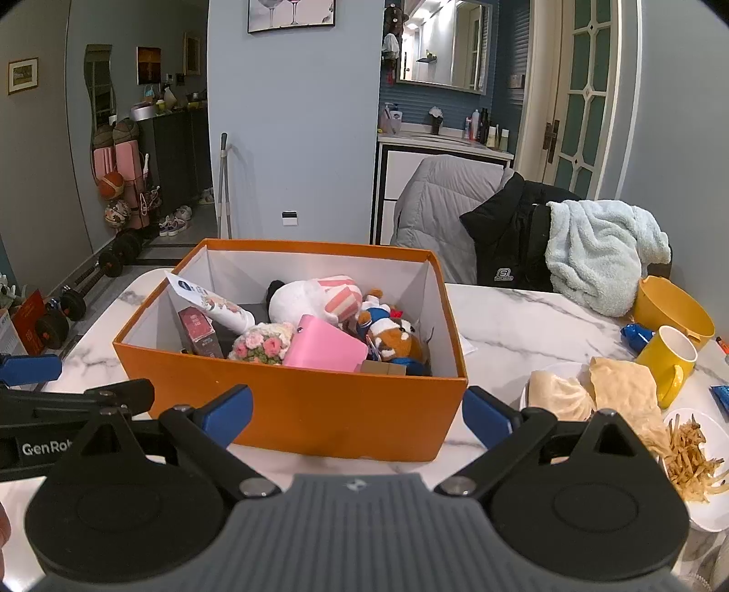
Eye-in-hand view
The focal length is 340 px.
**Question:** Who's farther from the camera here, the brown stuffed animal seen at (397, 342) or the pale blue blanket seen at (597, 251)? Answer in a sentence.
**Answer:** Ranking the brown stuffed animal seen at (397, 342) and the pale blue blanket seen at (597, 251) by depth, the farther comes out as the pale blue blanket.

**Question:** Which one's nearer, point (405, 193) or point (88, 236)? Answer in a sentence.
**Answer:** Between point (405, 193) and point (88, 236), the lens is nearest to point (405, 193).

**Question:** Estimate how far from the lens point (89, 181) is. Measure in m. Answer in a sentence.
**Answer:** The estimated depth of point (89, 181) from the camera is 1.79 meters.

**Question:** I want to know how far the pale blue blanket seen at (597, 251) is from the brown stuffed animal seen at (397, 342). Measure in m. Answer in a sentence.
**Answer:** The brown stuffed animal seen at (397, 342) lies at a distance from the pale blue blanket seen at (597, 251) of about 0.47 meters.

